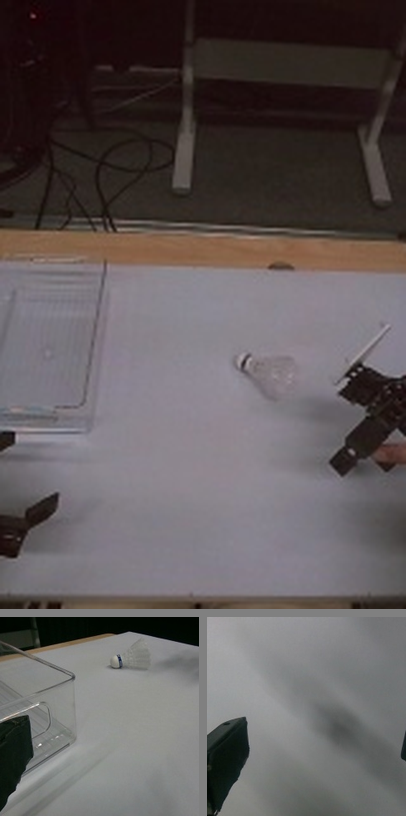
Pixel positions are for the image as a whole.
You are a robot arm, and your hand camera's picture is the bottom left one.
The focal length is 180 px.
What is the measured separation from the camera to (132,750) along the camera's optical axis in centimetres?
19.8

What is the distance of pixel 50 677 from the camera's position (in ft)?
0.624

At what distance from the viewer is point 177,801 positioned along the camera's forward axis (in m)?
0.151

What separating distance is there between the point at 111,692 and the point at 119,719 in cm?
7.7

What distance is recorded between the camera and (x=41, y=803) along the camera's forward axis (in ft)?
0.484

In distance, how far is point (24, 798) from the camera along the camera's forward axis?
0.150 m

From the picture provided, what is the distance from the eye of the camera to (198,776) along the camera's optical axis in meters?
0.172

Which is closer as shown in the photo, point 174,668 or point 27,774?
point 27,774

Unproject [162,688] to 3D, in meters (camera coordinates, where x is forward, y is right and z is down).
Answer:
(0.321, 0.113, -0.052)

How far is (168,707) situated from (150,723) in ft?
0.184

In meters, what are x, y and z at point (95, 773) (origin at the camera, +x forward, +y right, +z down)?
(0.172, -0.003, 0.054)

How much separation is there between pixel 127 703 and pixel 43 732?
14.9 cm

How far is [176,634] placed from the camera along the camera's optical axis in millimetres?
665

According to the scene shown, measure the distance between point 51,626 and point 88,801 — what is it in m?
1.458

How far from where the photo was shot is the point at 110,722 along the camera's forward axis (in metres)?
0.236

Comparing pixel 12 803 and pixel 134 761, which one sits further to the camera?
pixel 134 761
